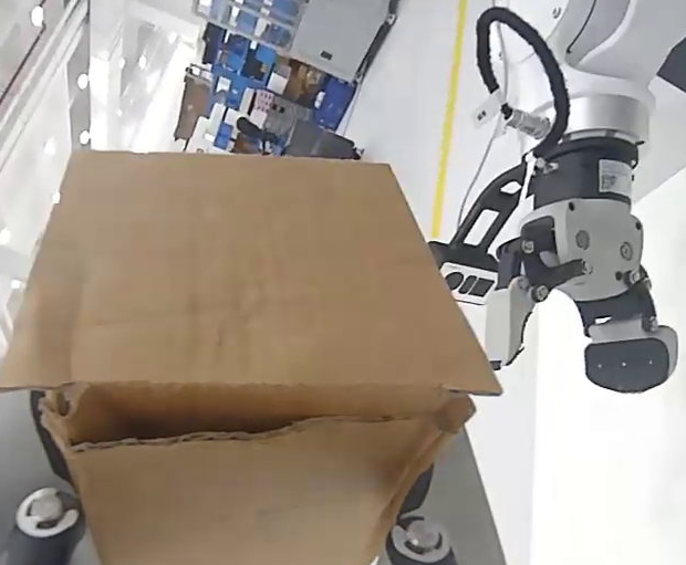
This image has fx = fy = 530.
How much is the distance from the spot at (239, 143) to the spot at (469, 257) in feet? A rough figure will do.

17 feet.

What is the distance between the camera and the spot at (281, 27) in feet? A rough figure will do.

22 feet.

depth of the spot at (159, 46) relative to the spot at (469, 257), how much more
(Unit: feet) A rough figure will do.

25 feet.

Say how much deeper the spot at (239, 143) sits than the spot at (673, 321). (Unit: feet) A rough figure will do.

16 feet.

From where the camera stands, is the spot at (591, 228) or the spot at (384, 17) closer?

The spot at (591, 228).

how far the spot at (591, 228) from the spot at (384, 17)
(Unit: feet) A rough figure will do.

21 feet.

